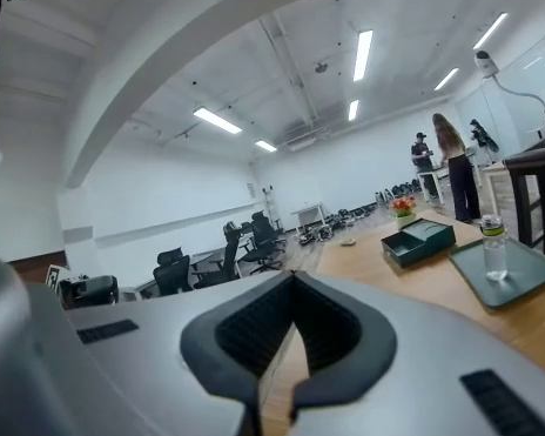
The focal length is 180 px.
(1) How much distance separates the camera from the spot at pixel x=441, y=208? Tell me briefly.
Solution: 253 cm from the camera.
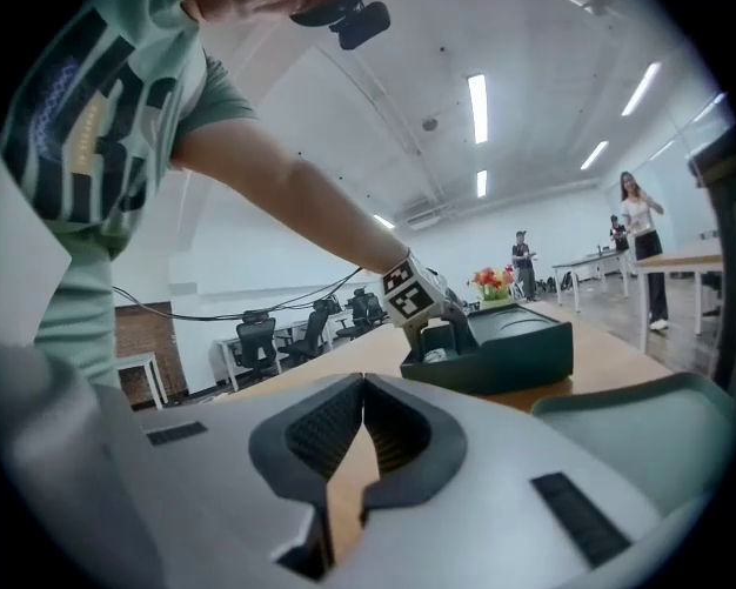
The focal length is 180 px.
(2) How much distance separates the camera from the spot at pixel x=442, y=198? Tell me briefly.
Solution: 466 cm from the camera.
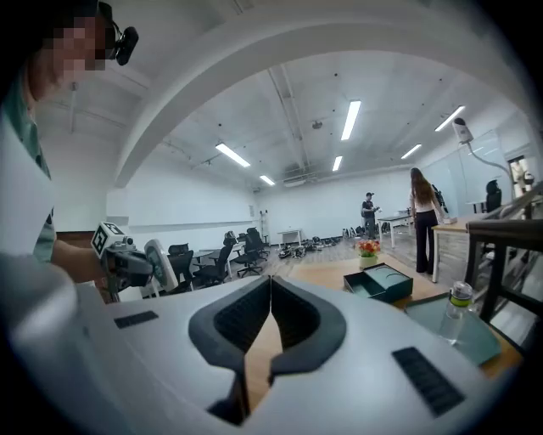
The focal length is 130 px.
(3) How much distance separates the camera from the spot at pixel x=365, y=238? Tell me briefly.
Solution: 431 cm from the camera.
